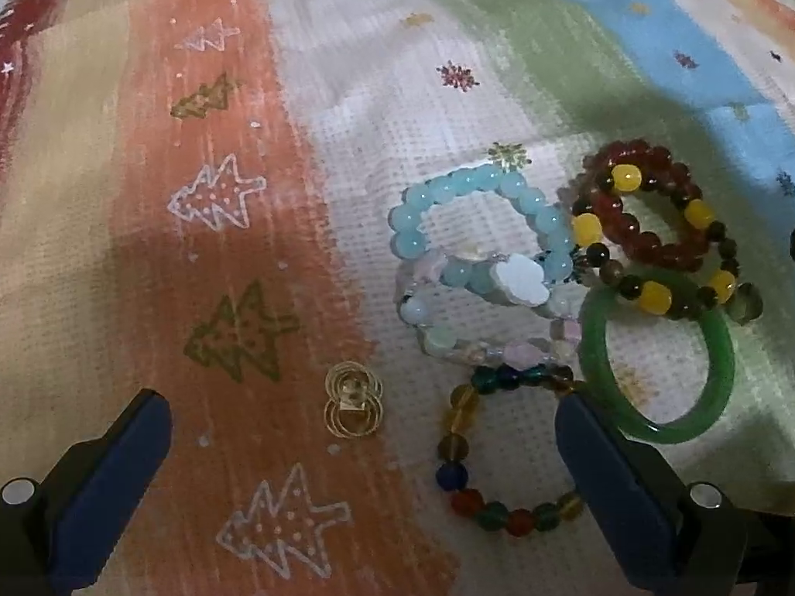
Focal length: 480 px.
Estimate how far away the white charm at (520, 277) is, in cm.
17.7
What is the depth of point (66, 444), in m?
0.144
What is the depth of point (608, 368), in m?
0.154
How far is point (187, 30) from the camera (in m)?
0.269
